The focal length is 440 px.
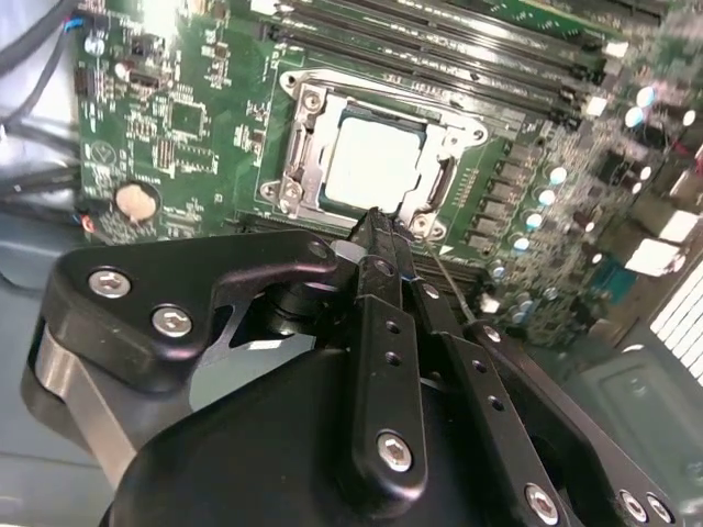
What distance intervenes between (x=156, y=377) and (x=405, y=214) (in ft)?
0.58

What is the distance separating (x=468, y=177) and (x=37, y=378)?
200 mm

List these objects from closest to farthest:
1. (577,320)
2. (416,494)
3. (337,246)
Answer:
1. (416,494)
2. (337,246)
3. (577,320)

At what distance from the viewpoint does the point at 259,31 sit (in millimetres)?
190

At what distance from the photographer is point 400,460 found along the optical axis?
62mm

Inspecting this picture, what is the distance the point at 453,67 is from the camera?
0.645ft

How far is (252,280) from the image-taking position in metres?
0.09

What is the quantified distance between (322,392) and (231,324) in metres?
0.03

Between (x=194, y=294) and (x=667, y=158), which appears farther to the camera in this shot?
(x=667, y=158)

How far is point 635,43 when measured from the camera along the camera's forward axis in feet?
0.63

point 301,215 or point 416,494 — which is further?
point 301,215

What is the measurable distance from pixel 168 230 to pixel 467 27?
181mm

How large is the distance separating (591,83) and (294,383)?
0.623 ft

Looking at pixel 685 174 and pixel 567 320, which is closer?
pixel 685 174

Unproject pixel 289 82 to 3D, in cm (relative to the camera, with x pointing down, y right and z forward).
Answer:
(-8.3, -2.8, 20.2)

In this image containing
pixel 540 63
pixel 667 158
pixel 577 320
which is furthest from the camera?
pixel 577 320

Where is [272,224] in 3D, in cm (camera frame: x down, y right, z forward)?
(-2.0, -4.1, 23.7)

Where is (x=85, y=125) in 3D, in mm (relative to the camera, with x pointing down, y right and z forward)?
(-67, -129, 211)

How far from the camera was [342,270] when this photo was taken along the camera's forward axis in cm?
11.8

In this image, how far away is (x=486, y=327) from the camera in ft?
0.40

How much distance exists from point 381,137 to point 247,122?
65mm

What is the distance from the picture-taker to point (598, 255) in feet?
0.78

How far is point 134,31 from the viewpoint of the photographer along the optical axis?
7.47 inches
